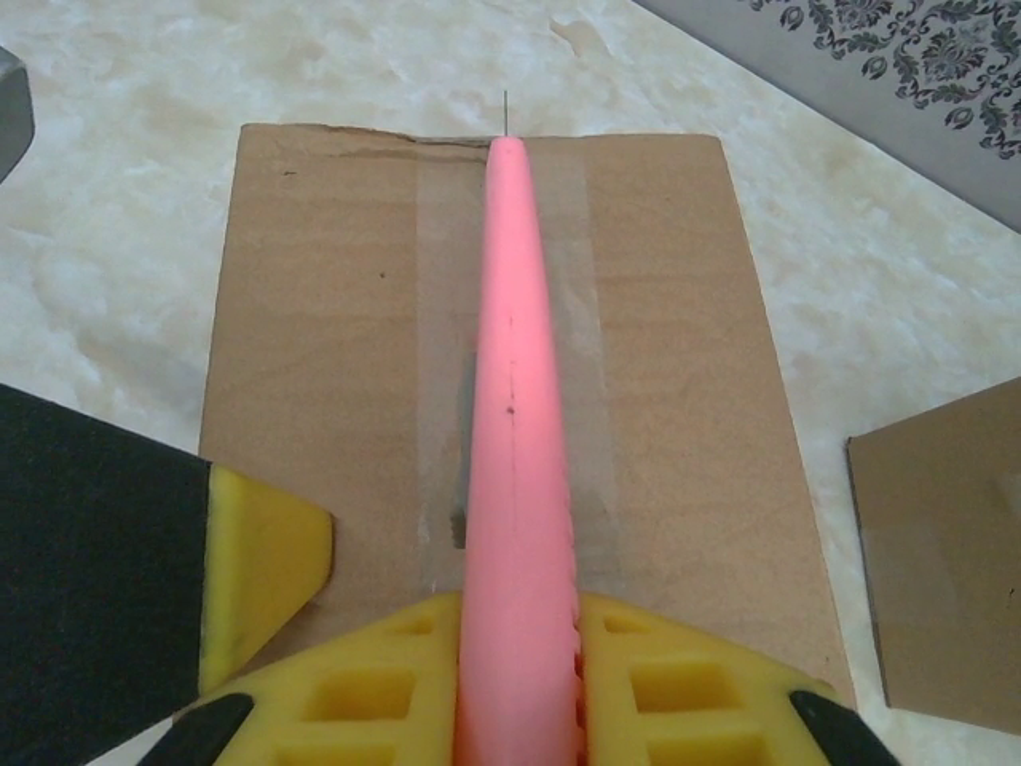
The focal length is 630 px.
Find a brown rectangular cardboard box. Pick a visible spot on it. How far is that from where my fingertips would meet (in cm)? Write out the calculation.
Where the fingertips would meet: pixel (515, 626), depth: about 9.3 cm
Brown rectangular cardboard box: pixel (937, 474), depth: about 27.4 cm
Forward = object depth - fingertip depth = 27.4 - 9.3 = 18.1 cm
Right of the fingertips: about 18.8 cm
Down from the fingertips: about 0.2 cm
Straight-line distance = sqrt(forward^2 + right^2 + down^2) = sqrt(18.1^2 + 18.8^2 + 0.2^2) = 26.1 cm
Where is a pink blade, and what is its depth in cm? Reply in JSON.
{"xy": [519, 637], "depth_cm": 6.7}
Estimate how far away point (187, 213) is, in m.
0.332
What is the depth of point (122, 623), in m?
0.087
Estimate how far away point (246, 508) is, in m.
0.100
